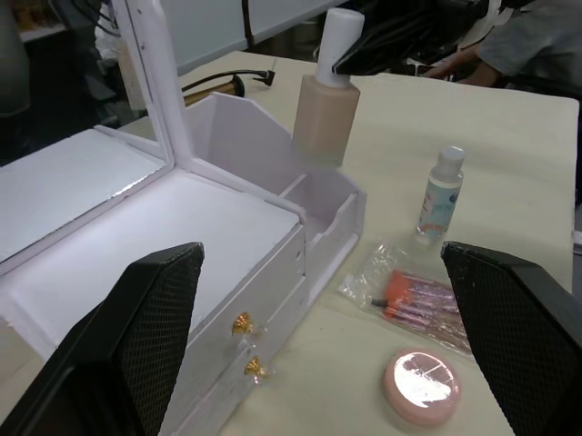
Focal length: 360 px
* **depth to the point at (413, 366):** 277 millimeters
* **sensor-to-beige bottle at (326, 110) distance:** 267 millimeters
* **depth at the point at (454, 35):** 226 millimeters
